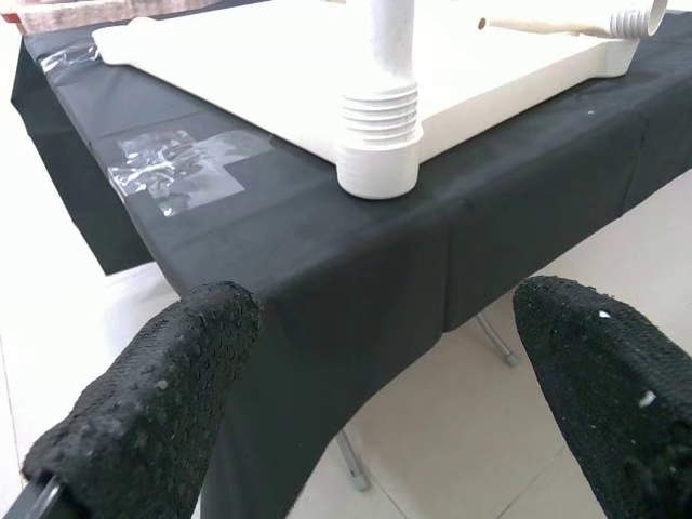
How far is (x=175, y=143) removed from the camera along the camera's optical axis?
1.180 feet

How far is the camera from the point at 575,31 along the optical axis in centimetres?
44.3

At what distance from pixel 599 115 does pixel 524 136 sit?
0.282ft

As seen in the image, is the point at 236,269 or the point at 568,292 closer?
the point at 568,292

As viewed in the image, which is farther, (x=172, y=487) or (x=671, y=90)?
(x=671, y=90)

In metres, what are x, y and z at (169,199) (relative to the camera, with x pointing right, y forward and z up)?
(-0.121, 0.293, 0.041)

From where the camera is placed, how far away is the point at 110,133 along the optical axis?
1.258ft

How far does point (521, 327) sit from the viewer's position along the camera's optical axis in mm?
101

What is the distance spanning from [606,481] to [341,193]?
0.801ft

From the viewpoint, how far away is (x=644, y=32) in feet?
1.33

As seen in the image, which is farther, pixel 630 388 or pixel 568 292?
pixel 568 292

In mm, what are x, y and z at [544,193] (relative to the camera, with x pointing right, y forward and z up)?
(156, 352, 54)

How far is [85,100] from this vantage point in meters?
0.46

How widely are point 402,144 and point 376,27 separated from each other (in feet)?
0.22

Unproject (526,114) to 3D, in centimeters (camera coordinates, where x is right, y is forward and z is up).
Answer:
(15.8, 39.5, 13.2)

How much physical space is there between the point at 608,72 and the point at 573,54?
0.226ft

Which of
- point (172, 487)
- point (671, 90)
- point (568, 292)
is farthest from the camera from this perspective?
point (671, 90)

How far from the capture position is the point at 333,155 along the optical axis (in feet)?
1.04

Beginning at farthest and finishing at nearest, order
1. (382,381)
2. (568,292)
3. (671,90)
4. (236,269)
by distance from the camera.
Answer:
(671,90), (382,381), (236,269), (568,292)

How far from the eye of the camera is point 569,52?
0.41 meters

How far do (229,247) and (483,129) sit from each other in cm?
23.3

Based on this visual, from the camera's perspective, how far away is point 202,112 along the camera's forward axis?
417 millimetres

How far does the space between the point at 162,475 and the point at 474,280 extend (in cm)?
30.6
